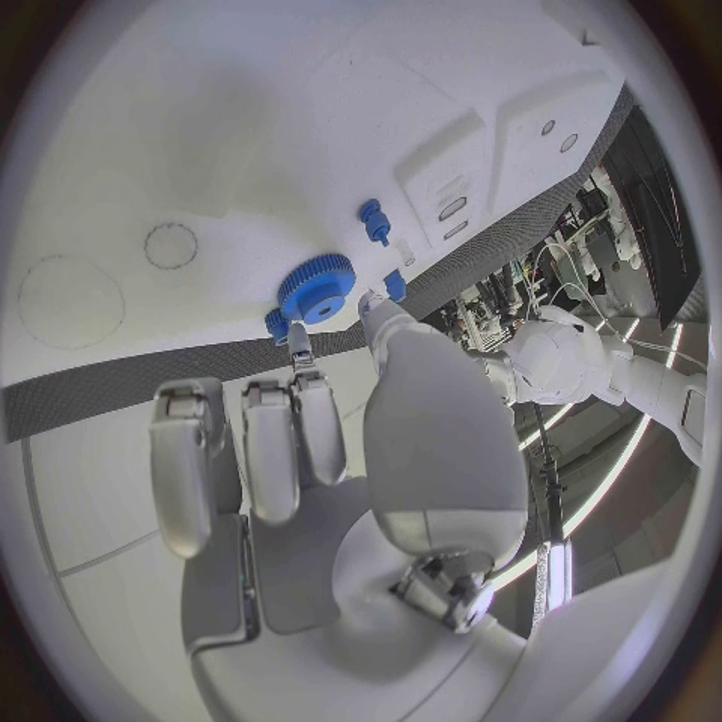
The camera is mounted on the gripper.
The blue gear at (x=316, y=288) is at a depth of 13.6 cm.
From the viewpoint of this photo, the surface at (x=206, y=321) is 11.8 cm away.
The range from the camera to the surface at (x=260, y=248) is 9.4 cm.
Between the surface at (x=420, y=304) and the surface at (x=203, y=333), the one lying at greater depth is the surface at (x=420, y=304).
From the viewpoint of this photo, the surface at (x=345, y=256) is 14.0 cm away.
